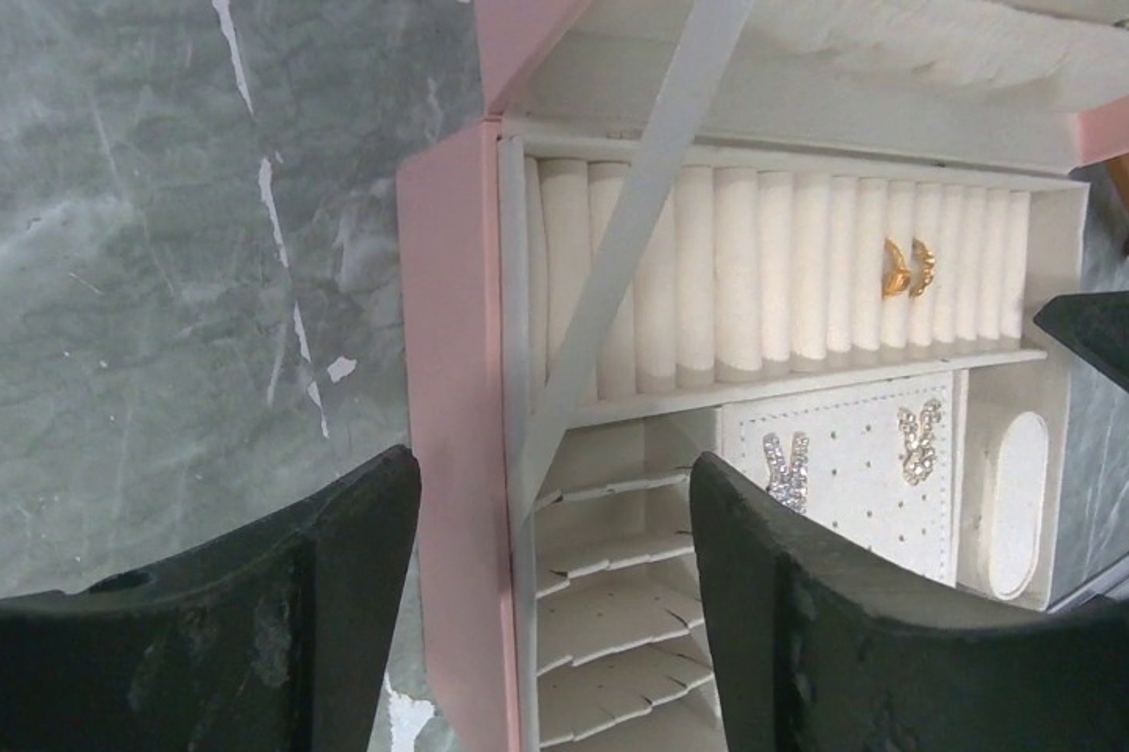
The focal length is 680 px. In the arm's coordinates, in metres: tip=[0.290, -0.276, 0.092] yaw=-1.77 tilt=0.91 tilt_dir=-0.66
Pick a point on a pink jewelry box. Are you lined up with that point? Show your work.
Pink jewelry box: at (809, 126)
Going straight down, the gripper lands at: (433, 408)
Error right in the picture ≈ 0.078 m
Error up in the picture ≈ 0.083 m
Picture right, in the arm's axes = (cos(yaw), sin(yaw)) = (cos(-1.77), sin(-1.77)) = (-0.198, -0.980)
Picture up, in the arm's axes = (-sin(yaw), cos(yaw)) = (0.980, -0.198)
Move = error right · picture right + error up · picture up = 0.078 · (-0.198, -0.980) + 0.083 · (0.980, -0.198) = (0.066, -0.093) m
New position = tip + move = (0.290, -0.276) + (0.066, -0.093) = (0.356, -0.369) m
Distance to move = √(0.066² + (-0.093)²) = 0.114 m
Lined up (within 0.02 m)? 0.114 ≥ 0.02, so no
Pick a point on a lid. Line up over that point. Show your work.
Lid: at (966, 82)
Going straight down, the gripper lands at: (433, 408)
Error right in the picture ≈ 0.124 m
Error up in the picture ≈ 0.098 m
Picture right, in the arm's axes = (cos(yaw), sin(yaw)) = (cos(-1.77), sin(-1.77)) = (-0.198, -0.980)
Picture up, in the arm's axes = (-sin(yaw), cos(yaw)) = (0.980, -0.198)
Move = error right · picture right + error up · picture up = 0.124 · (-0.198, -0.980) + 0.098 · (0.980, -0.198) = (0.071, -0.141) m
New position = tip + move = (0.290, -0.276) + (0.071, -0.141) = (0.361, -0.417) m
Distance to move = √(0.071² + (-0.141)²) = 0.158 m
Lined up before moving (within 0.02 m)? 0.158 ≥ 0.02, so no
